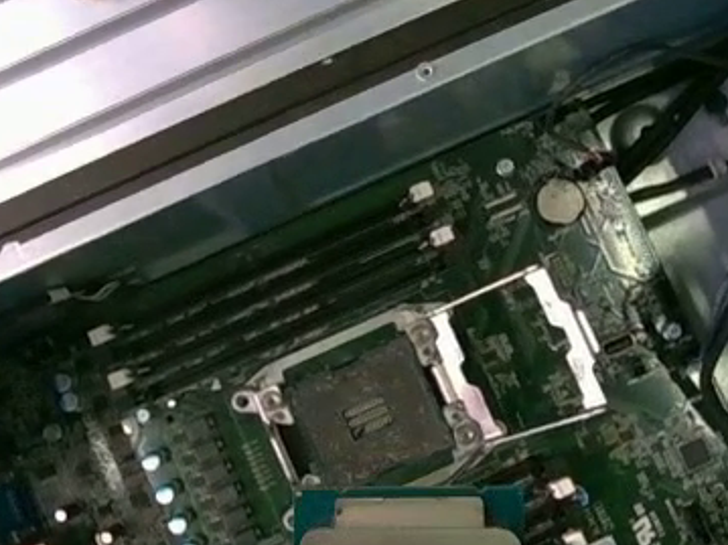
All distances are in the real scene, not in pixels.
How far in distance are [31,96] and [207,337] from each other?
147mm

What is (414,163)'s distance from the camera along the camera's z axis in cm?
35.1

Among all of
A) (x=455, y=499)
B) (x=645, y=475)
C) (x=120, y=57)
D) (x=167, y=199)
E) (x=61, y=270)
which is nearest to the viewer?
(x=455, y=499)

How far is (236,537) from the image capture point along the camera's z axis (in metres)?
0.337

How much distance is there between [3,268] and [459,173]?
0.672ft

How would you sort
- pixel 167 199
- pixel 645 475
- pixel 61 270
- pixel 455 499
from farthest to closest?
pixel 645 475, pixel 61 270, pixel 167 199, pixel 455 499

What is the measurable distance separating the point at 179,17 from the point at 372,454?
0.730 feet

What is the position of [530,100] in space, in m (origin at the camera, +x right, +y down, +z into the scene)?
(0.068, -0.070, 0.329)

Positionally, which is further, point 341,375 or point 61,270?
point 341,375

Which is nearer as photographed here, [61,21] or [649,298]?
[649,298]

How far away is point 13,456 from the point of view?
34.5cm

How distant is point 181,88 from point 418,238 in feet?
0.439

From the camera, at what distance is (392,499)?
6.24 inches

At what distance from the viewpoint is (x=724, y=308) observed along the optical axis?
301mm

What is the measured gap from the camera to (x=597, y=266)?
1.148 feet

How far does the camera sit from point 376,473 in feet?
1.122

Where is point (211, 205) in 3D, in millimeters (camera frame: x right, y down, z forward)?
(-52, -23, 278)

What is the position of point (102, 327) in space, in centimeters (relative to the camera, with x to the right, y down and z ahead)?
(-10.9, 2.3, 33.4)

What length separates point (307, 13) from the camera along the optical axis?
37.9cm

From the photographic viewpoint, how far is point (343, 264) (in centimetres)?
35.0

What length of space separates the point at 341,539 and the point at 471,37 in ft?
0.415

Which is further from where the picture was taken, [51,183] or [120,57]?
[120,57]

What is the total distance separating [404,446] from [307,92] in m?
0.185
